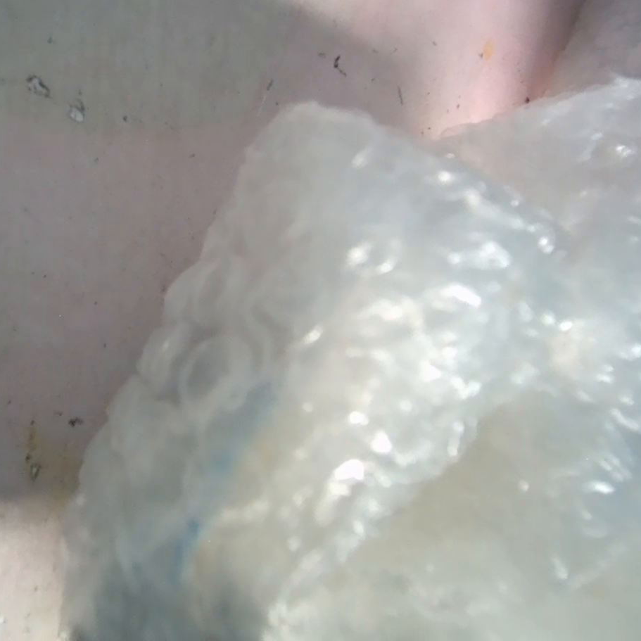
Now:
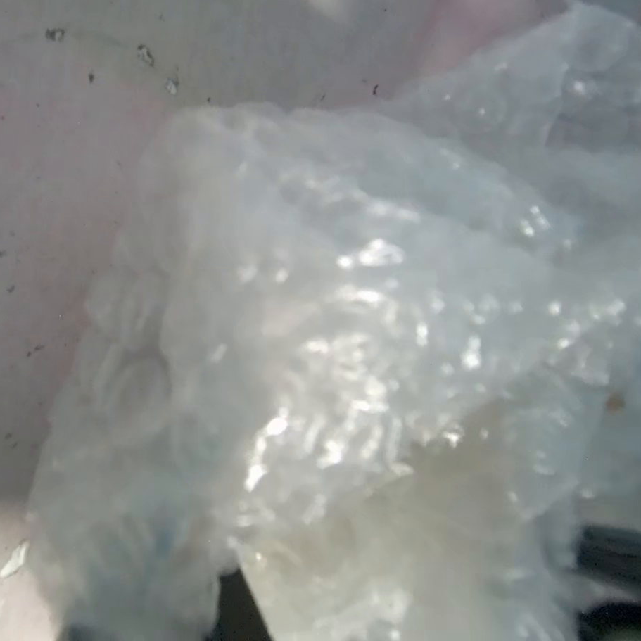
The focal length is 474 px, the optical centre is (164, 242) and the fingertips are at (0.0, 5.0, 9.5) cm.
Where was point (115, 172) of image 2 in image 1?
[23, 219]
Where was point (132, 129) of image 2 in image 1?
[36, 169]
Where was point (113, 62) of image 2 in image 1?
[0, 103]
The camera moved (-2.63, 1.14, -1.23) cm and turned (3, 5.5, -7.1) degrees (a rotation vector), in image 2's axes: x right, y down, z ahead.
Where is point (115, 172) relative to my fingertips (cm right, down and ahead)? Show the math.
Match in image 1: (23, 219)
Lens distortion: small
With the camera's turn undone = (23, 219) rotated by (-3, -5.5, 7.1) degrees = (-25, 223)
Disparity in x = -25 - 115 = -140 px
Pixels from centre = -25 - 164 = -189 px
Depth = (focal length * move right - pixels from centre * move ahead) / disparity = (474 * (-2.63) - (-189) * (-1.23)) / (-140) = (-1246.62 - 232.47) / (-140) = -1479.09 / (-140) = 10.6 cm
Right of the camera = (x - centre x) * depth / focal length = (115 - 164) * 10.6 / 474 = -1.1 cm
Down from the camera = (y - centre y) * depth / focal length = (172 - 242) * 10.6 / 474 = -1.6 cm
Offset = (right, down, depth) - fingertips = (-1.1, -1.6, 10.6) - (0.0, 5.0, 9.5) = (-1.1, -6.6, 1.1) cm
If I closed now, would that point be between the fingertips? no
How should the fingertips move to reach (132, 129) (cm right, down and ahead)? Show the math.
Match in image 1: (36, 169)
Lens distortion: small
With the camera's turn undone = (36, 169) rotated by (-3, -5.5, 7.1) degrees = (-4, 174)
Disparity in x = -4 - 132 = -136 px
Pixels from centre = -4 - 164 = -168 px
Depth = (focal length * move right - pixels from centre * move ahead) / disparity = (474 * (-2.63) - (-168) * (-1.23)) / (-136) = (-1246.62 - 206.64) / (-136) = -1453.26 / (-136) = 10.7 cm
Right of the camera ≈ -0.7 cm
Down from the camera ≈ -2.4 cm
Offset = (right, down, depth) - fingertips = (-0.7, -2.4, 10.7) - (0.0, 5.0, 9.5) = (-0.7, -7.4, 1.2) cm
If I closed now, would that point be between the fingertips? no
